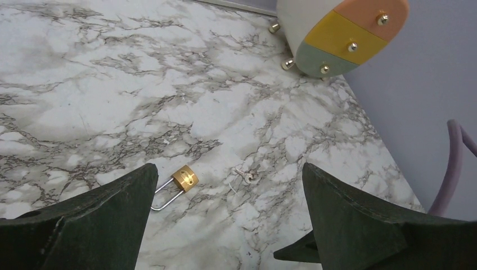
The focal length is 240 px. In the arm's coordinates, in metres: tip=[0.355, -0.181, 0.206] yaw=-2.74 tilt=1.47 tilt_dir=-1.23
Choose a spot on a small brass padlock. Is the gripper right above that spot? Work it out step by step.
Small brass padlock: at (184, 178)
Spot straight below the gripper: (150, 230)
Gap right in the picture ≈ 0.028 m
Gap up in the picture ≈ 0.066 m
Picture right, in the arm's axes = (cos(yaw), sin(yaw)) = (cos(-2.74), sin(-2.74)) = (-0.920, -0.391)
Picture up, in the arm's axes = (-sin(yaw), cos(yaw)) = (0.391, -0.920)
Move = gap right * picture right + gap up * picture up = 0.028 * (-0.920, -0.391) + 0.066 * (0.391, -0.920) = (0.000, -0.072) m
New position = tip + move = (0.355, -0.181) + (0.000, -0.072) = (0.355, -0.253) m
Distance to move = sqrt(0.000^2 + (-0.072)^2) = 0.072 m
Lined up (within 0.02 m)? 0.072 >= 0.02, so no
